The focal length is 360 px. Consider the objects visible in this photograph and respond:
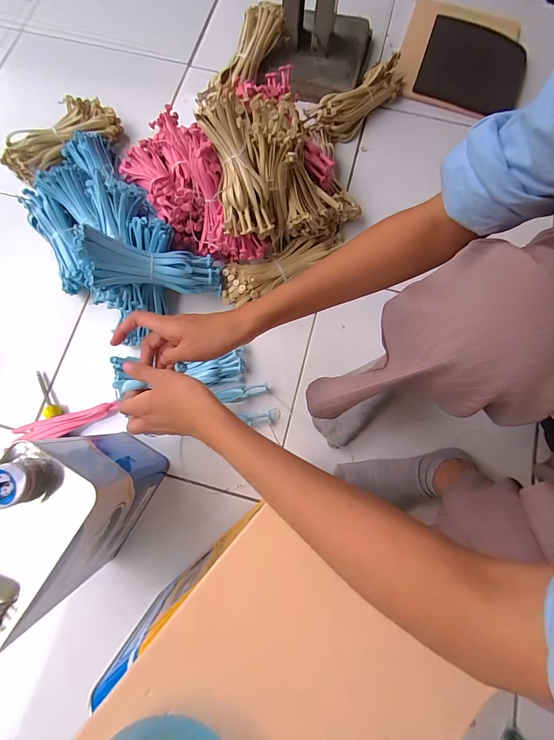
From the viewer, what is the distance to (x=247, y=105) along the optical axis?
19.11 inches

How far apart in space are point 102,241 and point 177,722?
0.524m

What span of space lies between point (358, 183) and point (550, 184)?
50.1cm

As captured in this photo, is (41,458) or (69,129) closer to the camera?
(41,458)

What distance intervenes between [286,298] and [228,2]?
92.9cm

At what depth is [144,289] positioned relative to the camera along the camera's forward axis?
569 mm

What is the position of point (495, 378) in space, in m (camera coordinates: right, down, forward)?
(0.134, 0.003, 0.222)

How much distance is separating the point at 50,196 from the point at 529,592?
77.5 centimetres

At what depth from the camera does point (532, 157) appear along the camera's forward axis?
0.714 ft

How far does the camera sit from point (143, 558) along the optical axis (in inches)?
22.76

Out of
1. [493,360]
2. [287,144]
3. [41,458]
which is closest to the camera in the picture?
[493,360]

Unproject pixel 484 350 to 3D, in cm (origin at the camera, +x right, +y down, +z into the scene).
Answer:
(12.6, -1.4, 21.7)

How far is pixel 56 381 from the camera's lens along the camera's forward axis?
24.23 inches

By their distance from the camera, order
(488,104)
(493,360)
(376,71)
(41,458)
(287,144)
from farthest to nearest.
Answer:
(488,104)
(376,71)
(287,144)
(41,458)
(493,360)

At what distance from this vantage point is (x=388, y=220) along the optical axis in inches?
13.18

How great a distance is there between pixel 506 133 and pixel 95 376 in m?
0.633

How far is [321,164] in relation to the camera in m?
0.562

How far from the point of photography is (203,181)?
0.527m

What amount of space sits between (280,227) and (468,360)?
0.427 meters

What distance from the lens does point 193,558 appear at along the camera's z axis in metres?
0.579

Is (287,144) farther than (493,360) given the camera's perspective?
Yes

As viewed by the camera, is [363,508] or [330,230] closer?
[363,508]

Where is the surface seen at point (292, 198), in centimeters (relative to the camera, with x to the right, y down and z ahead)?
(2.4, -27.6, 54.3)
